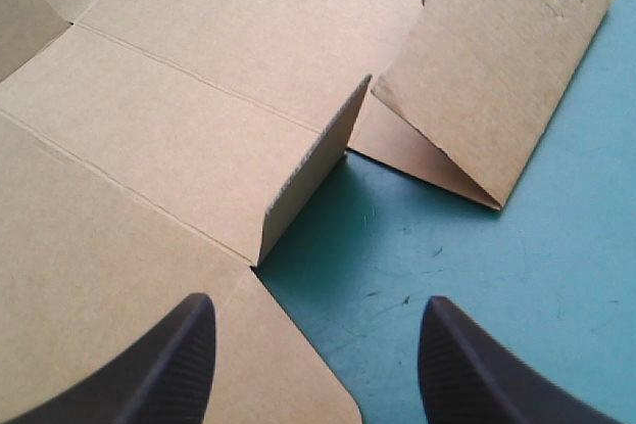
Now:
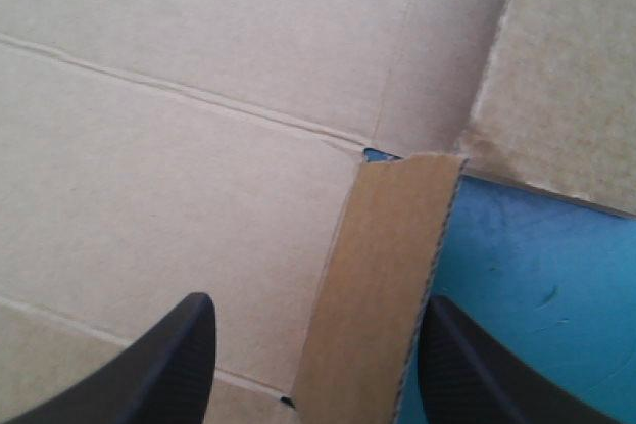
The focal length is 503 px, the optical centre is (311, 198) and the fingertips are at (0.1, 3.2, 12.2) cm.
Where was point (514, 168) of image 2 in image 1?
[402, 109]
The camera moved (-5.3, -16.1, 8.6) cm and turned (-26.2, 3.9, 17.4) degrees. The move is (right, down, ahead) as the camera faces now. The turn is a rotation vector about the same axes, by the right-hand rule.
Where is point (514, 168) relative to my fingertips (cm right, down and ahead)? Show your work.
Match in image 1: (402, 109)
Lens distortion: small
With the camera's turn undone = (402, 109) rotated by (26.2, -3.9, -17.4) degrees = (306, -190)
Shift in y = -190 − 168 = -358 px
Pixels from centre = -190 − 198 = -388 px
Depth = (focal length × move down − pixels from centre × move ahead) / shift = (503 × (-16.1) − (-388) × 8.6) / (-358) = (-8098.3 − (-3336.8)) / (-358) = -4761.5 / (-358) = 13.3 cm
Right of the camera = (x − centre x) × depth / focal length = (514 − 311) × 13.3 / 503 = 5.4 cm
Down from the camera = (y − centre y) × depth / focal length = (168 − 198) × 13.3 / 503 = -0.8 cm
From the fingertips = (right, down, depth) − fingertips = (5.4, -0.8, 13.3) − (0.1, 3.2, 12.2) = (5.3, -4.0, 1.1) cm
Is that point where the fingertips would close? no
